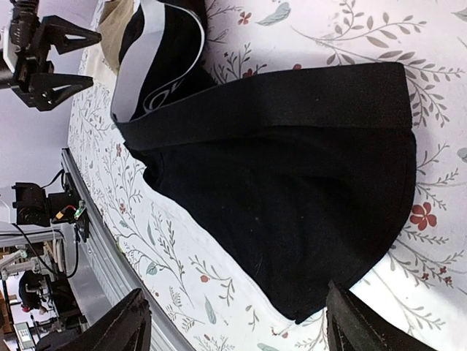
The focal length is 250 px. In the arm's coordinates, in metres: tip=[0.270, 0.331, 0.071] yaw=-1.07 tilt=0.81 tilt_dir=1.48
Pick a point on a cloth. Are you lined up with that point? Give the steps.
Cloth: pixel (117, 12)
Spot straight below the gripper: (302, 260)
Error right in the image ≈ -0.268 m
Error up in the image ≈ 0.298 m
Image right, in the arm's axes = (cos(yaw), sin(yaw)) = (cos(-1.07), sin(-1.07)) = (0.480, -0.877)
Image up, in the arm's axes = (-sin(yaw), cos(yaw)) = (0.877, 0.480)
Move = error right × image right + error up × image up = -0.268 × (0.480, -0.877) + 0.298 × (0.877, 0.480) = (0.133, 0.378) m
New position = tip + move = (0.270, 0.331) + (0.133, 0.378) = (0.403, 0.709) m
Distance to move = √(0.133² + 0.378²) = 0.401 m
Lined up (within 0.02 m)? 0.401 ≥ 0.02, so no
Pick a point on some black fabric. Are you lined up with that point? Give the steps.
Black fabric: pixel (290, 164)
Spot straight below the gripper: (302, 260)
Error right in the image ≈ -0.007 m
Error up in the image ≈ 0.056 m
Image right, in the arm's axes = (cos(yaw), sin(yaw)) = (cos(-1.07), sin(-1.07)) = (0.480, -0.877)
Image up, in the arm's axes = (-sin(yaw), cos(yaw)) = (0.877, 0.480)
Move = error right × image right + error up × image up = -0.007 × (0.480, -0.877) + 0.056 × (0.877, 0.480) = (0.046, 0.033) m
New position = tip + move = (0.270, 0.331) + (0.046, 0.033) = (0.316, 0.364) m
Distance to move = √(0.046² + 0.033²) = 0.057 m
Lined up (within 0.02 m)? 0.057 ≥ 0.02, so no
